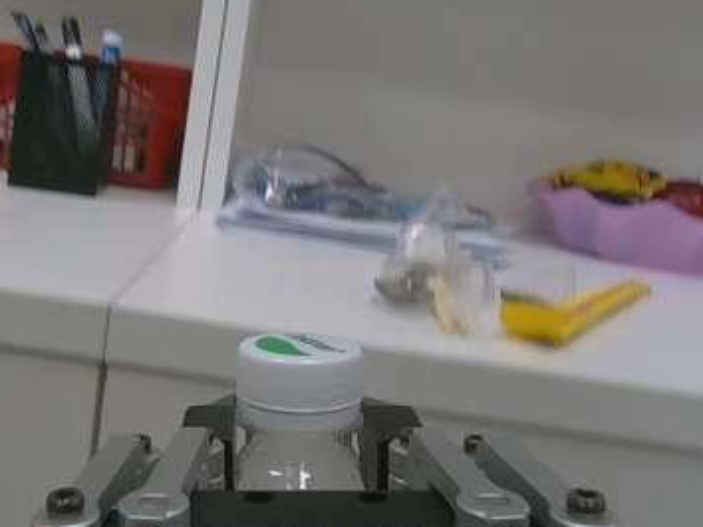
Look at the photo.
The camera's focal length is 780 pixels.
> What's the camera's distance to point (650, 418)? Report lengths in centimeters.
35.0 centimeters
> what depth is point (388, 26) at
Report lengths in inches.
32.9 inches
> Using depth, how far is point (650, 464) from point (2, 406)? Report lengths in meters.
0.282 meters
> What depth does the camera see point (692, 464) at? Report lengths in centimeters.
35.5 centimeters
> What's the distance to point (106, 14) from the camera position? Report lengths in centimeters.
81.3 centimeters
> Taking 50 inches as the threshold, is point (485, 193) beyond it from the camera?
No
